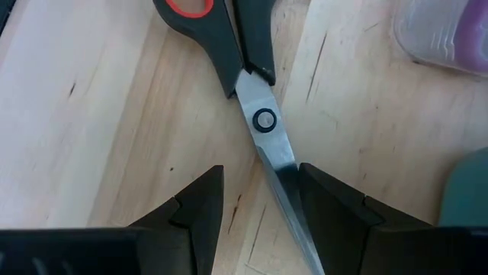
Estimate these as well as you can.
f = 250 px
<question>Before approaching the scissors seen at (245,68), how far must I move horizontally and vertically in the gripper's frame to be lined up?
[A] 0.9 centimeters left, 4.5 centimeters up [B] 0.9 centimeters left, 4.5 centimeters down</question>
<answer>A</answer>
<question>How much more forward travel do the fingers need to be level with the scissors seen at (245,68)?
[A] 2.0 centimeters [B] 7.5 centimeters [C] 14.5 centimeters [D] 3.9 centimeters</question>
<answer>A</answer>
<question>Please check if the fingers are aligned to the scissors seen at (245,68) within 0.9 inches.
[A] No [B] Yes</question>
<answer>A</answer>
